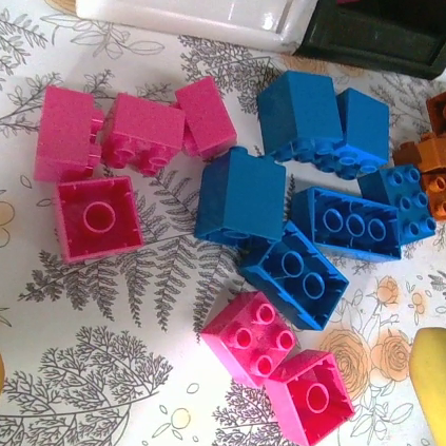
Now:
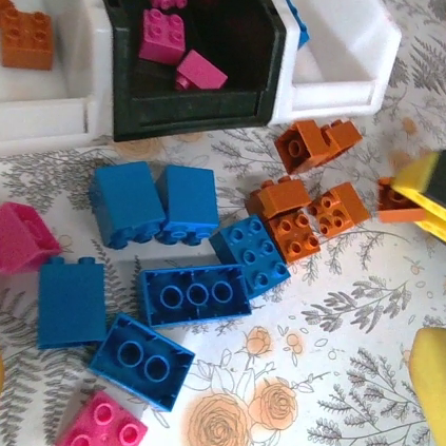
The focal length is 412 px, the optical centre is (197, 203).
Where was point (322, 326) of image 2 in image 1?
[444, 294]
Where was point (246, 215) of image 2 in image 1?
[393, 164]
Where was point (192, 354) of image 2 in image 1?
[346, 282]
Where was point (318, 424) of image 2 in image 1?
hidden
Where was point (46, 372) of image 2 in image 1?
[201, 263]
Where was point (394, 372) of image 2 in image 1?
out of view
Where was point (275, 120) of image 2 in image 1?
[443, 77]
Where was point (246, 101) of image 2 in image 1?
[426, 47]
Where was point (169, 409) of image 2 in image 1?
[321, 327]
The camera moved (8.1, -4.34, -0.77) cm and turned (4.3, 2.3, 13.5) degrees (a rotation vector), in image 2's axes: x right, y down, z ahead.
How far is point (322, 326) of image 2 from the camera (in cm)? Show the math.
Same point in image 1: (444, 294)
Lens distortion: small
Without the rotation = (444, 294) rotated by (-4.3, -2.3, -13.5) degrees = (443, 266)
Parallax in x = 443 - 322 = 121 px
Pixels from centre = 443 - 197 = 246 px
Depth = (focal length · move right - pixels from centre · move ahead) / parallax = (412 · 8.1 - 246 · (-0.77)) / 121 = (3337.2 - (-189.42)) / 121 = 3526.62 / 121 = 29.1 cm
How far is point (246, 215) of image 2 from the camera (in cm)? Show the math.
Same point in image 1: (393, 164)
Lens distortion: small
Without the rotation = (393, 164) rotated by (-4.3, -2.3, -13.5) degrees = (361, 154)
Parallax in x = 361 - 246 = 115 px
Pixels from centre = 361 - 197 = 164 px
Depth = (focal length · move right - pixels from centre · move ahead) / parallax = (412 · 8.1 - 164 · (-0.77)) / 115 = (3337.2 - (-126.28)) / 115 = 3463.48 / 115 = 30.1 cm
